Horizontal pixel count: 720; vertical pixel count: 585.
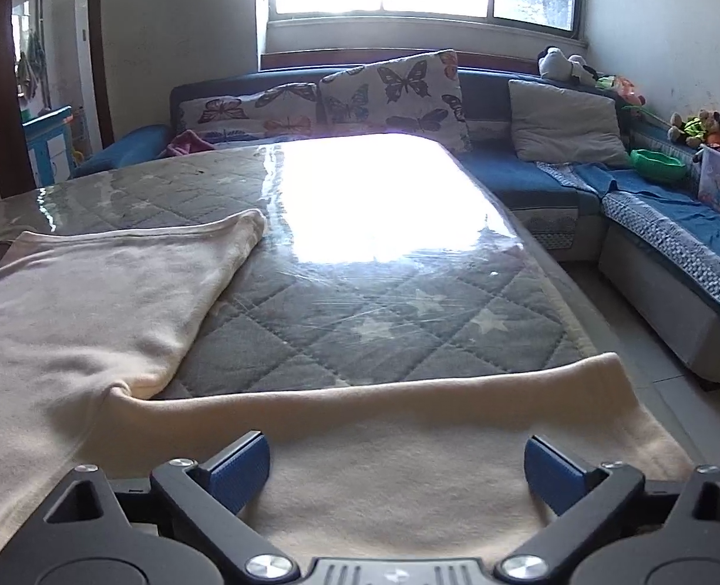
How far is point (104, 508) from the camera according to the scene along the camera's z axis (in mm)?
58

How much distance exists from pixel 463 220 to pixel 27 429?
0.343 metres

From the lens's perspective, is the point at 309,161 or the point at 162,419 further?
the point at 309,161

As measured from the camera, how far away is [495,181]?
1.488 metres

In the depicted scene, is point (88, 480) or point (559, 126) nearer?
point (88, 480)

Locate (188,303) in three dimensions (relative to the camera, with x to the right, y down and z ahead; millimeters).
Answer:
(-103, 5, 247)

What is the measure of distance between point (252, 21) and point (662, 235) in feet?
6.317

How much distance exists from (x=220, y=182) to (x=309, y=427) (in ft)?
1.235

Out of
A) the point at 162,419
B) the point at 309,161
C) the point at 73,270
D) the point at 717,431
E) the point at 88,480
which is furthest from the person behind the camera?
the point at 717,431

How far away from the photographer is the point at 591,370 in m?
0.172

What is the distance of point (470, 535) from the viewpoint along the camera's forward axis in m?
0.130

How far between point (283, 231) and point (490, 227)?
0.548 ft

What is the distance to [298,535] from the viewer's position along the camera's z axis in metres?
0.133

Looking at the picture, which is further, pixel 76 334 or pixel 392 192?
pixel 392 192

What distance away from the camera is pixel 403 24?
7.581 feet

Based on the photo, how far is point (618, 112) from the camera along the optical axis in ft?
6.153

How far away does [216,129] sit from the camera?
1.689 meters

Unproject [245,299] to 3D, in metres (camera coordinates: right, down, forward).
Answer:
(-0.070, 0.004, 0.263)

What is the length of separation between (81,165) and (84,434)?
147.1 centimetres

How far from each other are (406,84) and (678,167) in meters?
1.257

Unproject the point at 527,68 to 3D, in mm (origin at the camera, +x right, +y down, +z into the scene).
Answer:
(970, -1383, 2253)

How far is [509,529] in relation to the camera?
13.0 centimetres

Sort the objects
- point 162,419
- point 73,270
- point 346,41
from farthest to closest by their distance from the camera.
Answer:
point 346,41, point 73,270, point 162,419
